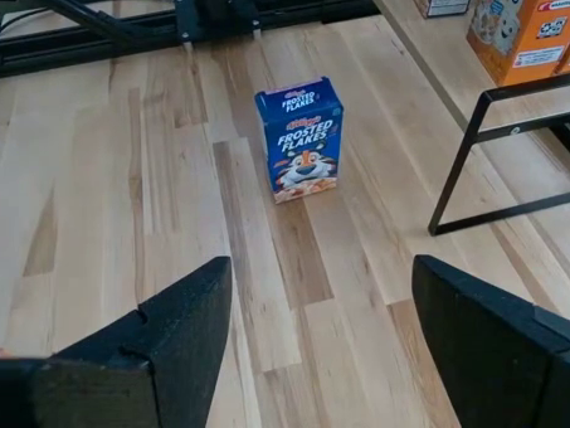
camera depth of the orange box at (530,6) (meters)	0.273
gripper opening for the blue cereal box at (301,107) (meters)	0.074
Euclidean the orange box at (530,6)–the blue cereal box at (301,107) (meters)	0.182
